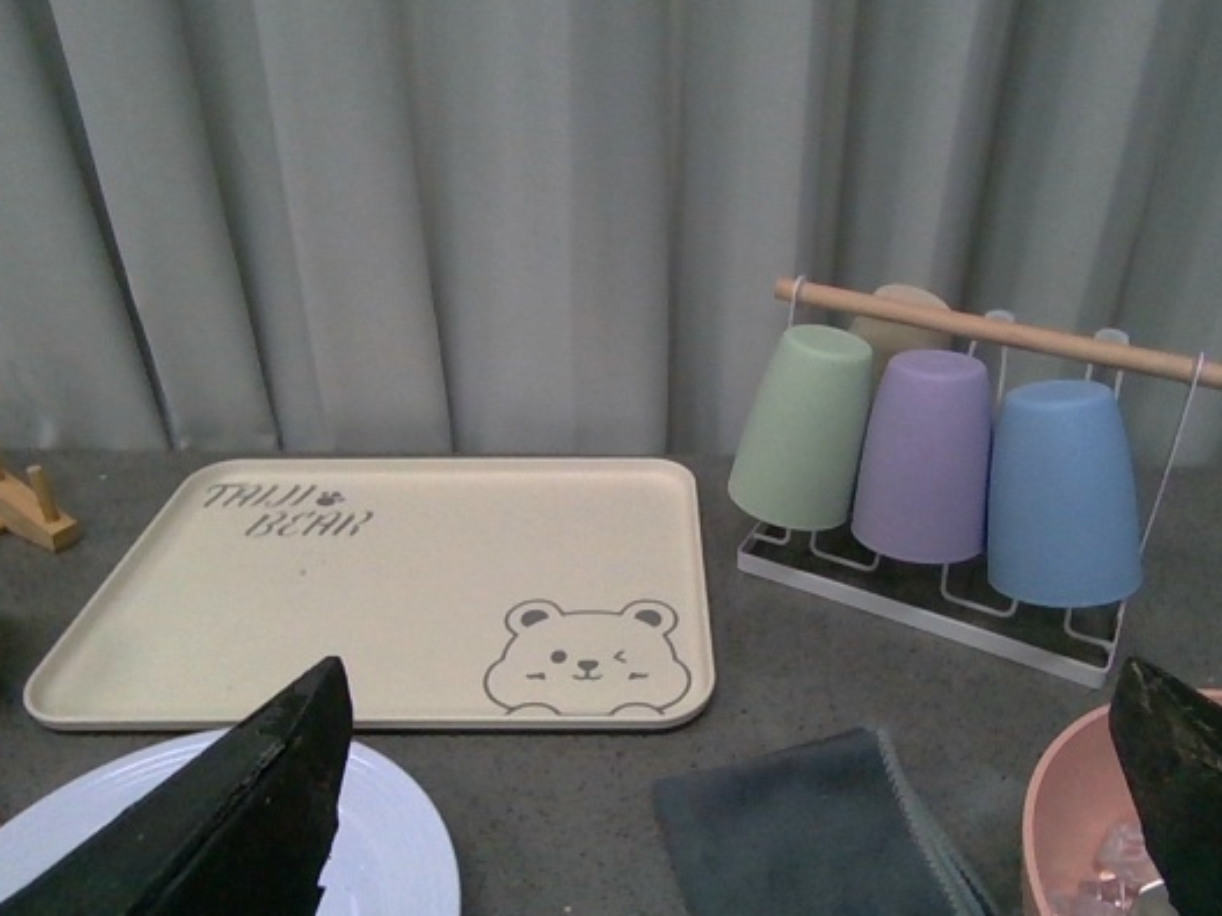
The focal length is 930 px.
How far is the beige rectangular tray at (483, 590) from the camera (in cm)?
60.4
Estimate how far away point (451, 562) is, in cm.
63.7
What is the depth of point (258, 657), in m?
0.55
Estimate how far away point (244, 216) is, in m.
0.69
